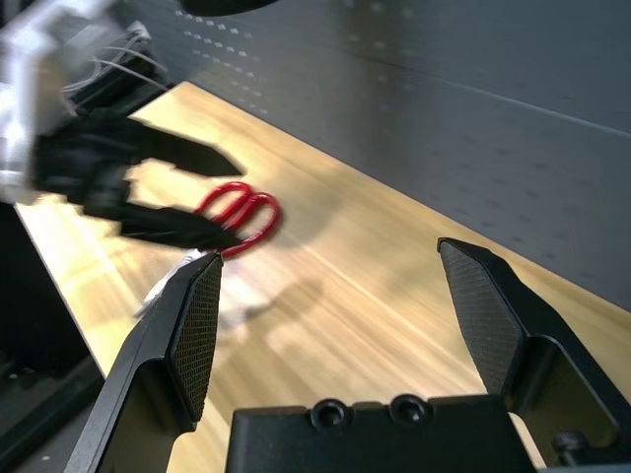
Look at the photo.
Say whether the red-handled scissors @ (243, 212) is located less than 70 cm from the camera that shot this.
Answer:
Yes
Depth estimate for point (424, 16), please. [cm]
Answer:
21.8
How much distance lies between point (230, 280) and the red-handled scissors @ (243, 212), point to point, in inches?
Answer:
2.9
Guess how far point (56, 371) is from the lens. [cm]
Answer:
98.1
